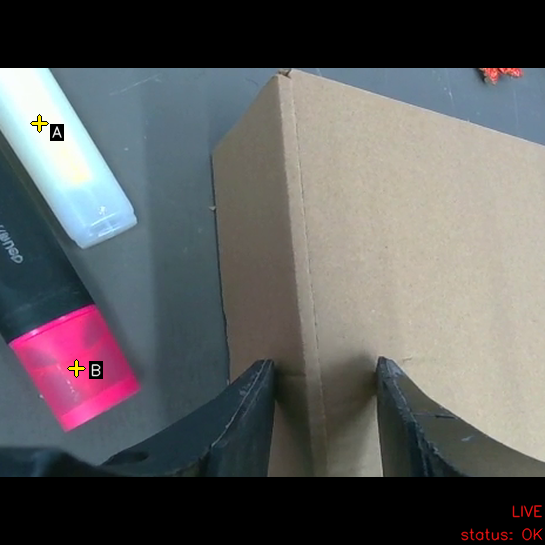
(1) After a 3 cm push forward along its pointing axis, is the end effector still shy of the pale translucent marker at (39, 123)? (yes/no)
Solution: Yes
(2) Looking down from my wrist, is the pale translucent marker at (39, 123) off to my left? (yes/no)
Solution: Yes
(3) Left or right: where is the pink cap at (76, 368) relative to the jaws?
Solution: Left
